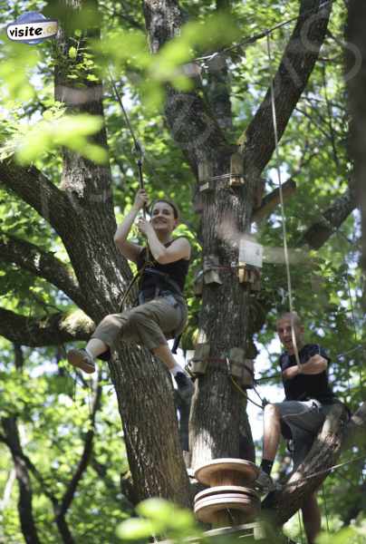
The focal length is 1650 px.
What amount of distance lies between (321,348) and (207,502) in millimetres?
2170

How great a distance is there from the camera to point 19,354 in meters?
24.9

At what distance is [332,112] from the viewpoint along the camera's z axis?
21859 mm

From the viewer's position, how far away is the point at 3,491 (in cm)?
2914

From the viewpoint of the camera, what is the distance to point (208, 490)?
30.0ft

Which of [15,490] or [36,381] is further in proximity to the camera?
[15,490]

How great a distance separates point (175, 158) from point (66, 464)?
7051 millimetres

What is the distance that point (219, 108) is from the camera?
61.7 feet

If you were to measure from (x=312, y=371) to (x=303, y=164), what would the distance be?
1230 centimetres

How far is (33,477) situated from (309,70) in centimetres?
1489

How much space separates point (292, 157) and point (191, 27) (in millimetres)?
20351

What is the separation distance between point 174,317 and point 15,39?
8.72ft

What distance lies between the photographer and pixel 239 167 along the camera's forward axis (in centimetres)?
1212

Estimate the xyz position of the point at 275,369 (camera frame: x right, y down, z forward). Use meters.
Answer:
(1.17, 1.23, 20.81)

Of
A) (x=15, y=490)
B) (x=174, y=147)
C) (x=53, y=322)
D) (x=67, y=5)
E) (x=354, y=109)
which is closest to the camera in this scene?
(x=354, y=109)

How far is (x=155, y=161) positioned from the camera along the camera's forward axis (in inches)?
779

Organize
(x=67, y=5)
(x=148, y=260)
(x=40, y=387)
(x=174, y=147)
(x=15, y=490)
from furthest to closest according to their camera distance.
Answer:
(x=15, y=490) → (x=40, y=387) → (x=174, y=147) → (x=148, y=260) → (x=67, y=5)

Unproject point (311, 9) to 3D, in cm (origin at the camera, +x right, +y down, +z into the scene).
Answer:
(98, -201, 1268)

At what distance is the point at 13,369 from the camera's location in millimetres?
25000

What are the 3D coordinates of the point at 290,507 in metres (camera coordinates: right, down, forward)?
(0.61, 1.34, 9.45)

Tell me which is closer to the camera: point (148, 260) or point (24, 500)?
point (148, 260)

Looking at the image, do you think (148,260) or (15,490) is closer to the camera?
(148,260)

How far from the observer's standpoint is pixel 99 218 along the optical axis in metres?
11.1
